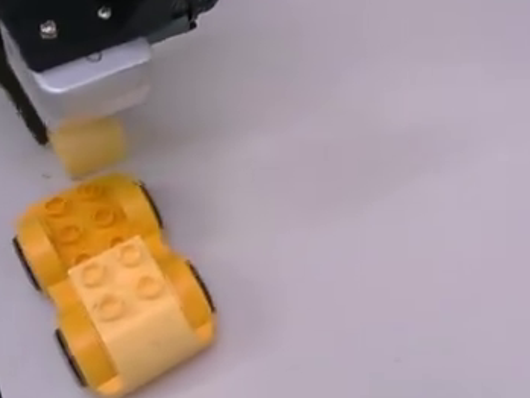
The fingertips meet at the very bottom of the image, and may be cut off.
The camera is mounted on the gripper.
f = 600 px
Distance from the fingertips to the small yellow studded plastic block at x=132, y=306: 14.7 cm.
